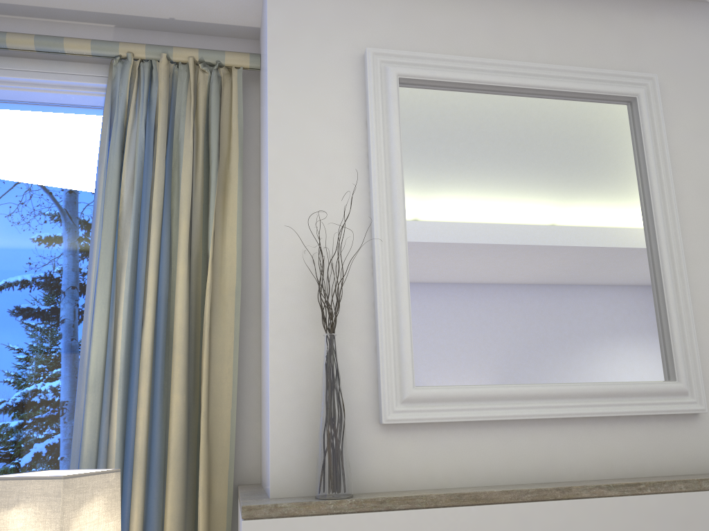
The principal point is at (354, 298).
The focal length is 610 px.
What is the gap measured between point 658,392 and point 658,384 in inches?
0.7

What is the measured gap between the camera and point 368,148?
5.02 feet

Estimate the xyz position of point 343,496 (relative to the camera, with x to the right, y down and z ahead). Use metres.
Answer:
(-0.02, 0.41, 1.25)

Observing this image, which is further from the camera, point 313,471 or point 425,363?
point 425,363

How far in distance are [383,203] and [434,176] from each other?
0.16 m

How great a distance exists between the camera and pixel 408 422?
138cm

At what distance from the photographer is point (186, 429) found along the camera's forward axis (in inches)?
62.7

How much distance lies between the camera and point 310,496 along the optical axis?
1.33 m

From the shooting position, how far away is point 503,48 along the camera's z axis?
5.50ft

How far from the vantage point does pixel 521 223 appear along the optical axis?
156cm

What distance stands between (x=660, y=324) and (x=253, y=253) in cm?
113

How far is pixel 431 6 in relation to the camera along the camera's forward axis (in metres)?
1.66

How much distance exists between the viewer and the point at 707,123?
1.76 meters

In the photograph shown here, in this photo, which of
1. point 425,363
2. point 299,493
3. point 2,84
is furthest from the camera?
point 2,84

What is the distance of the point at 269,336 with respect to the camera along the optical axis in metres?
1.39

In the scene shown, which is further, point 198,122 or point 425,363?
point 198,122

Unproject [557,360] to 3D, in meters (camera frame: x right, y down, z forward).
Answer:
(0.50, 0.15, 1.50)

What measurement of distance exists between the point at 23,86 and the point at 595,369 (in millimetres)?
1778

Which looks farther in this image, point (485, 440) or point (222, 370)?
point (222, 370)

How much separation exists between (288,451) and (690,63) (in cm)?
159

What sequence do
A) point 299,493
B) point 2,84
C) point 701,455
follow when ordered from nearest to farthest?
point 299,493
point 701,455
point 2,84

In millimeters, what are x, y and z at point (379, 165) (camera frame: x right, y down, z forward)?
(62, -325, 1499)

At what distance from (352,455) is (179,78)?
1205mm
